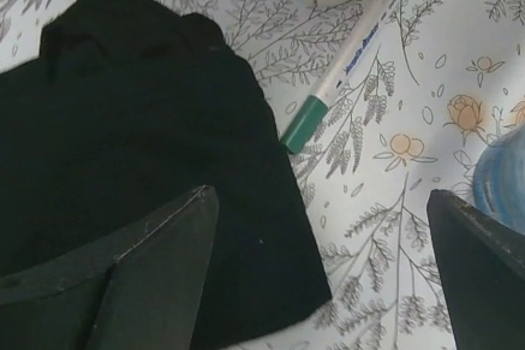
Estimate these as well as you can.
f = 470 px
Query: How far away along the pointing direction is the black cloth near (136, 108) from the gripper fingertips in millimeters?
Result: 74
Query: how far sideways is the black cloth near (136, 108) from the tool tip
(in millimeters) Positive means right.
Result: -90
